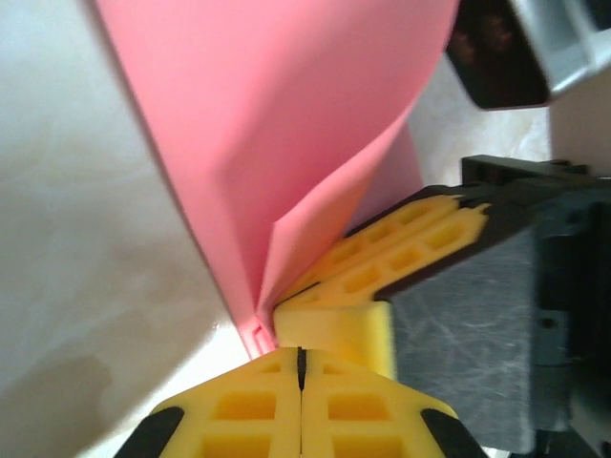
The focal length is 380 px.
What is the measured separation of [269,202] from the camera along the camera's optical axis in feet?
0.365

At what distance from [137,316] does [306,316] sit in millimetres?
41

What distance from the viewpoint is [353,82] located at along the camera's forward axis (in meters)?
0.129

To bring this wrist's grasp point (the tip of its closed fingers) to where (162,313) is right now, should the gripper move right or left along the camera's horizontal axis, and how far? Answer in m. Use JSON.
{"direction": "left", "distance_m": 0.034}

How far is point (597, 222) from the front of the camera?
0.270 feet

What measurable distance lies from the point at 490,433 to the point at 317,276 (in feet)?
0.193

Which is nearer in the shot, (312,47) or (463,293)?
(463,293)

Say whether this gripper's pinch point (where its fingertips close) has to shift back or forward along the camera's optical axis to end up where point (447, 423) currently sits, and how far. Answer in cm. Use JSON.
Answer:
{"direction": "back", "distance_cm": 3.4}

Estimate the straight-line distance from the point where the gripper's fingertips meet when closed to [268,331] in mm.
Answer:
23

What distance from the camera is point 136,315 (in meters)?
0.087

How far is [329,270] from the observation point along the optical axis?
0.368 ft

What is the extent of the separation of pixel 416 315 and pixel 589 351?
0.154ft

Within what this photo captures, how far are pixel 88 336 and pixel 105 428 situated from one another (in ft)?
0.077

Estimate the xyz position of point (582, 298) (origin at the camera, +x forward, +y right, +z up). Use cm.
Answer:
(8.9, 6.8, -1.6)

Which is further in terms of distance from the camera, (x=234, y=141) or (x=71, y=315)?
(x=234, y=141)

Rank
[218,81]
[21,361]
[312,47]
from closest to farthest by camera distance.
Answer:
[21,361] → [218,81] → [312,47]

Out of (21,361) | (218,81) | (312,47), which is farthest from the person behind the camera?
(312,47)

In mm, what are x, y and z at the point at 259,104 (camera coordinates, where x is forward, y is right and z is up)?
(105, -11, 36)

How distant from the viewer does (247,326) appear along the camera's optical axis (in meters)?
0.110

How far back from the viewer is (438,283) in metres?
0.080

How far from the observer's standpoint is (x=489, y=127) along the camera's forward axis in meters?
0.209

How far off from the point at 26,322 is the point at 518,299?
0.332ft

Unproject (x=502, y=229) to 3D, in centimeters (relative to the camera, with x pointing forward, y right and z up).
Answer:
(8.2, 4.4, 0.1)

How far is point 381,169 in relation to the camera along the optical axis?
14.3cm

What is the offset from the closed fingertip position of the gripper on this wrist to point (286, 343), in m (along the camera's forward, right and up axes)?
(0.013, -0.004, 0.002)

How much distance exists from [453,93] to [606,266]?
0.119m
